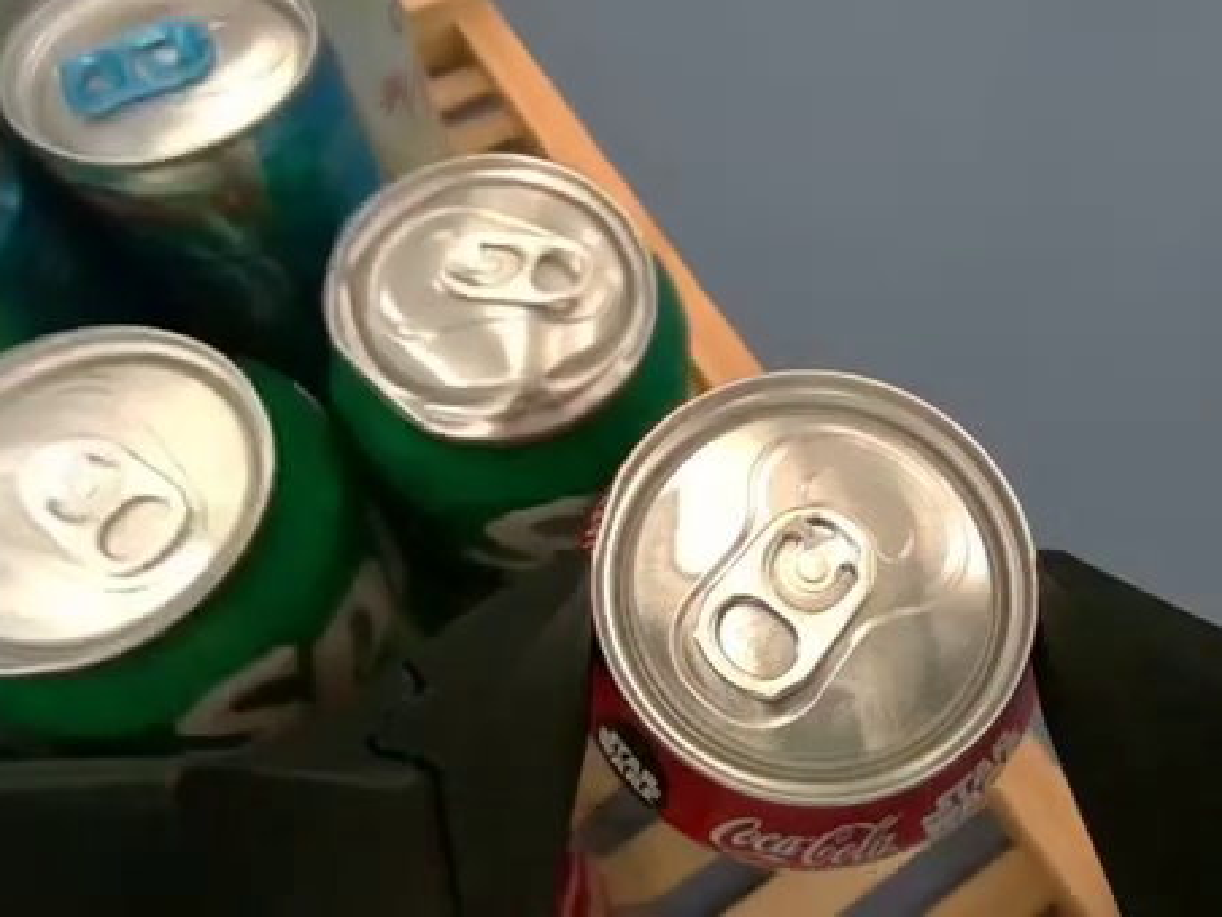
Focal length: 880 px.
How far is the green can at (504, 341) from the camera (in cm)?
14.5
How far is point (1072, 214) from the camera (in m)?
0.33
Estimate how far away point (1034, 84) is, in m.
0.36
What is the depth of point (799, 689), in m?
0.10
